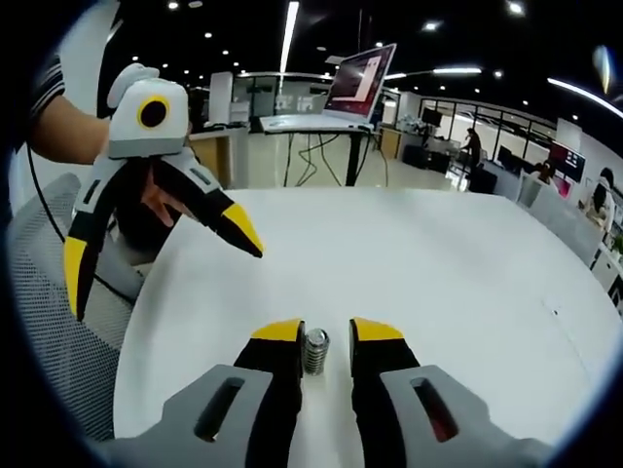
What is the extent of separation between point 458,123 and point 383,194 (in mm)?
5585

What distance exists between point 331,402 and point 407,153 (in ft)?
15.342

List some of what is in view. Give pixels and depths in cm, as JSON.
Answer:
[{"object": "short ribbed spring", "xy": [313, 349], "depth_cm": 10.9}]

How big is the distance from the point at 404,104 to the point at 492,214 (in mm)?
5915

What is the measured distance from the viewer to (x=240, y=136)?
6.493 ft

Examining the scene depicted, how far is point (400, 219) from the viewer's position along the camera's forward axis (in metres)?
0.375

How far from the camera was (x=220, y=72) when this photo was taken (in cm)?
356.1

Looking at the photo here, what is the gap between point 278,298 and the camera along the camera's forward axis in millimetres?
202

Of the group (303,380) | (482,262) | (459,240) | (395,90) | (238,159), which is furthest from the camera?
(395,90)

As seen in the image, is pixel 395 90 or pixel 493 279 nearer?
pixel 493 279

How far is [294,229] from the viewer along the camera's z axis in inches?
12.56

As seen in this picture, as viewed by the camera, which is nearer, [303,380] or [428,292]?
[303,380]

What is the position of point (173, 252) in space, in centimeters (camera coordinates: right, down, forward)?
(-21.0, 2.8, 24.4)

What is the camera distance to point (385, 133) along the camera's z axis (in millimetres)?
4044

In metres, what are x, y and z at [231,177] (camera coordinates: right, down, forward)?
(-0.918, -0.567, 1.965)

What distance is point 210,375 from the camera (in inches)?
1.95

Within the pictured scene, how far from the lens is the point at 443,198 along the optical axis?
51.2 centimetres

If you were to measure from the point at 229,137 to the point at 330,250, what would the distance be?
195.8 cm
